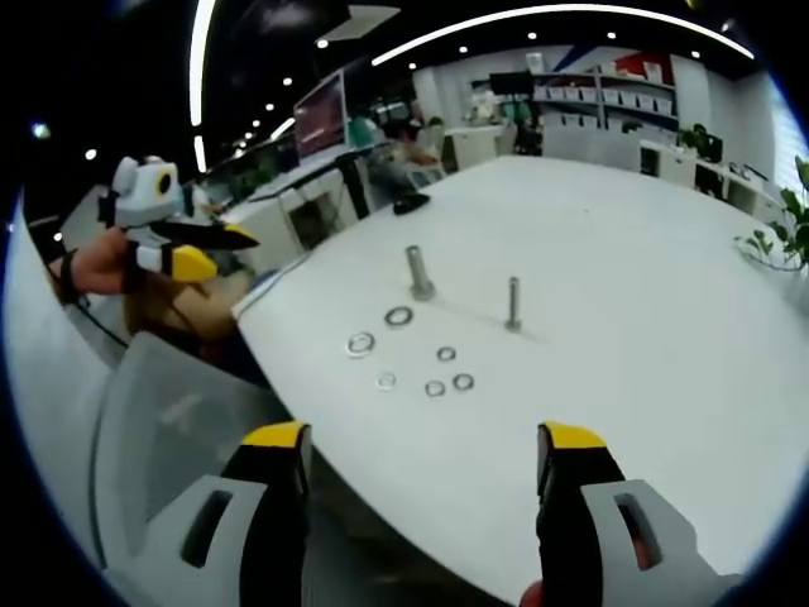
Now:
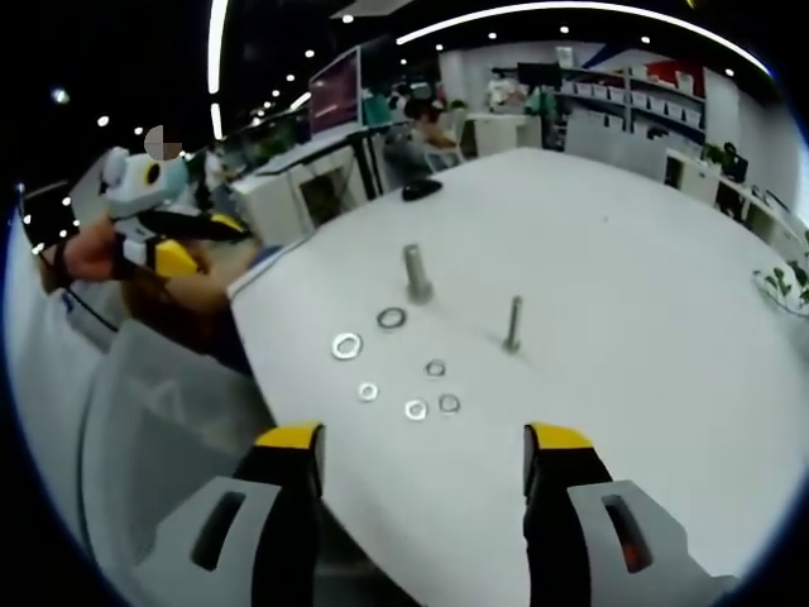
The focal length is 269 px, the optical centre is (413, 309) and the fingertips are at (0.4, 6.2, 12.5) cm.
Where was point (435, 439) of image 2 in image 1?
[453, 414]
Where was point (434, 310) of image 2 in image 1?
[438, 305]
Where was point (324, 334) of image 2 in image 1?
[336, 336]
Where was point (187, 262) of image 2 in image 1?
[206, 264]
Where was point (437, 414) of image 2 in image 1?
[453, 391]
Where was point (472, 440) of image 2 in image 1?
[488, 411]
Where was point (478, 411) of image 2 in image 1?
[490, 387]
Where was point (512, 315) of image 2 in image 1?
[511, 297]
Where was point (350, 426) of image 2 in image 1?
[371, 413]
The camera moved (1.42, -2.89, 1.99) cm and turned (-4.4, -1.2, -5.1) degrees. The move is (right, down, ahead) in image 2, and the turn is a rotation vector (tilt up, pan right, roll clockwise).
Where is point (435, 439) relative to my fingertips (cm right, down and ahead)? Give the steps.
In image 1: (453, 414)
Lens distortion: too large to triangulate
Depth ≈ 19.3 cm
Right of the camera ≈ 1.7 cm
Down from the camera ≈ 10.2 cm
Offset = (right, down, depth) - fingertips = (1.7, 10.2, 19.3) - (0.4, 6.2, 12.5) = (1.3, 4.0, 6.8) cm
Is that point where the fingertips would close? no
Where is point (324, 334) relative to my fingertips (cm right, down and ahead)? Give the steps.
In image 1: (336, 336)
Lens distortion: small
Without the rotation = (336, 336) rotated by (4.4, 1.2, 5.1) degrees = (341, 309)
Shift in y = 309 - 334 = -25 px
Pixels from centre = 309 - 309 = 0 px
Depth = (focal length · move down - pixels from centre · move ahead) / shift = (269 · (-2.89) - 0 · 1.99) / (-25) = (-777.41 - 0) / (-25) = -777.41 / (-25) = 31.1 cm
Right of the camera ≈ -10.8 cm
Down from the camera ≈ 3.1 cm
Offset = (right, down, depth) - fingertips = (-10.8, 3.1, 31.1) - (0.4, 6.2, 12.5) = (-11.2, -3.1, 18.6) cm
Is that point where the fingertips would close? no
